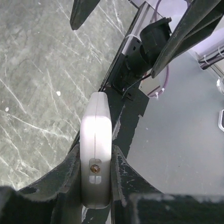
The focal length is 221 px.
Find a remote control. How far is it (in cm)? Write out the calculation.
Pixel: (95, 134)
Opposite edges: (79, 150), (111, 150)
Size in pixels = 111 − 79 = 32 px
True size ≈ 1.6 cm
Depth = focal length × true size ÷ size in pixels = 221 × 1.6 ÷ 32 = 11.1 cm
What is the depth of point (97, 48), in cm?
54.5
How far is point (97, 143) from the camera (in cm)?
11.0
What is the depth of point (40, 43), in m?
0.459
